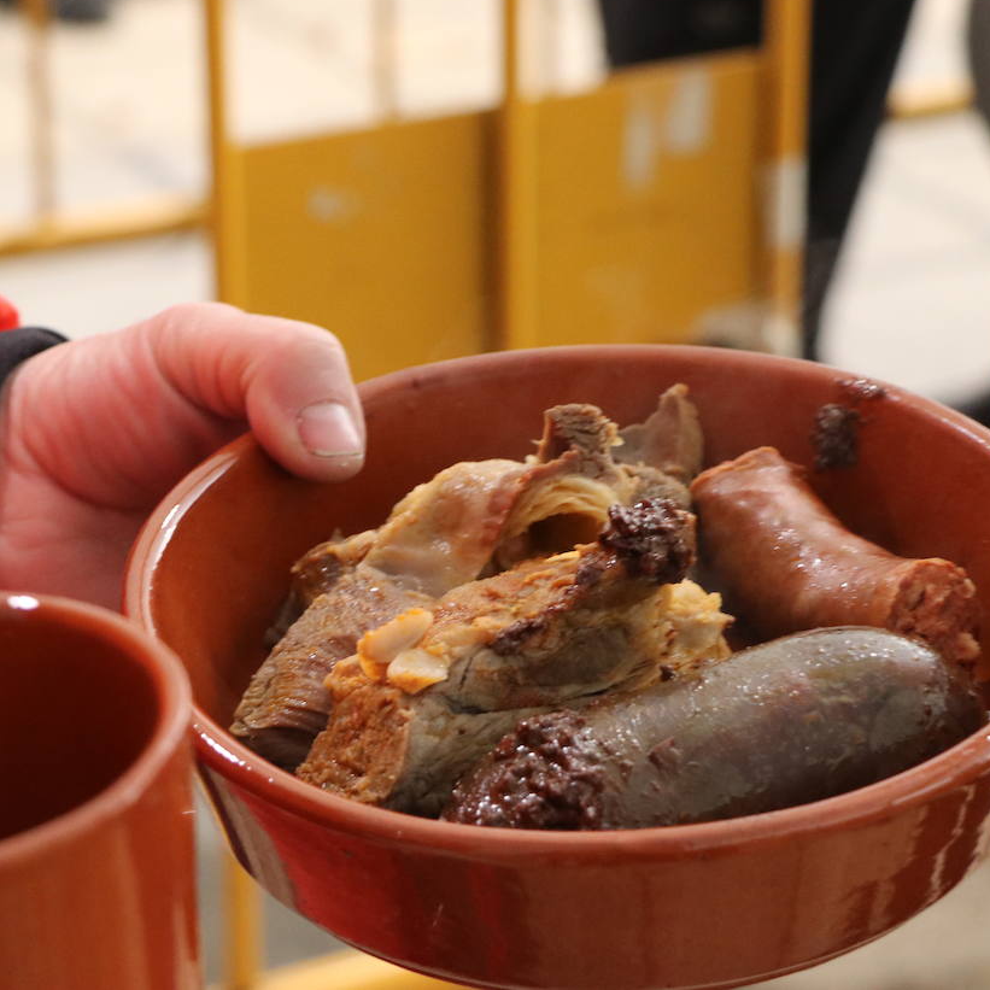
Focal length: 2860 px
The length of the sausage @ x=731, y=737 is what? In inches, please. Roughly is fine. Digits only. 4
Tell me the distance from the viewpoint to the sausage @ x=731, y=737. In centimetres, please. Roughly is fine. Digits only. 51
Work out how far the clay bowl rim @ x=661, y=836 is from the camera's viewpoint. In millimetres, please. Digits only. 476
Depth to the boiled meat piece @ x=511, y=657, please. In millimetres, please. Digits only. 524
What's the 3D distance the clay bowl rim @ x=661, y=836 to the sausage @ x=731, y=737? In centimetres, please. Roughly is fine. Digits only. 4
